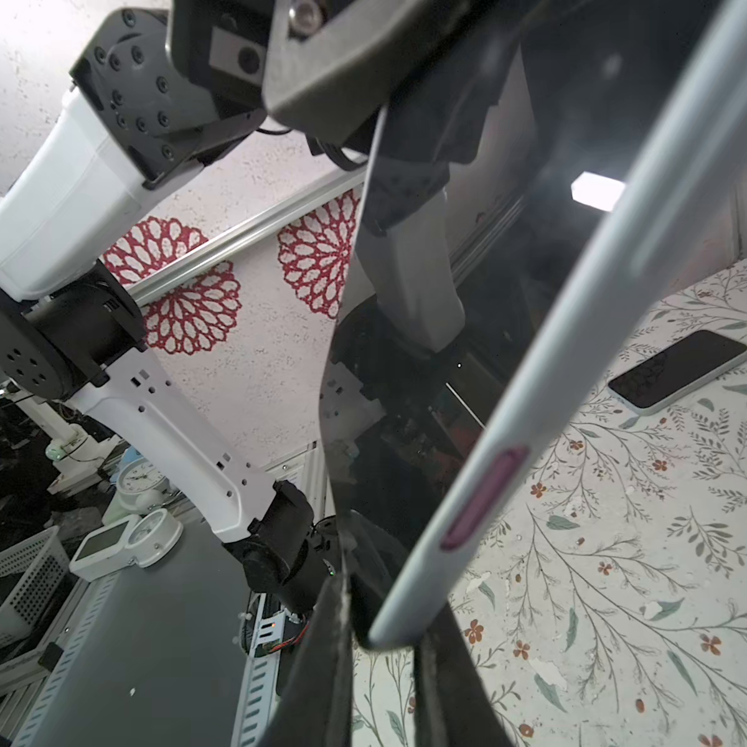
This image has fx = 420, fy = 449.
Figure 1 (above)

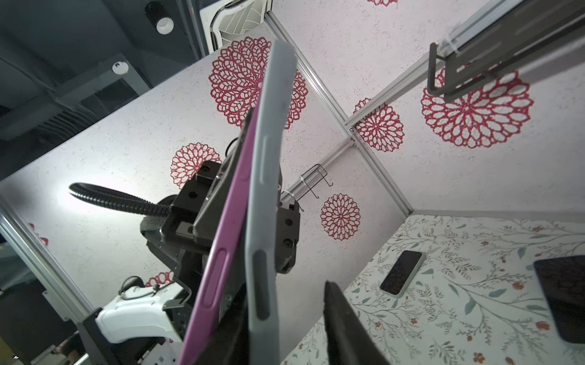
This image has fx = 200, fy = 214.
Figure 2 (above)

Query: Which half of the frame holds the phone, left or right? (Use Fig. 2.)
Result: right
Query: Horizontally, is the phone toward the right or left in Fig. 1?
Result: right
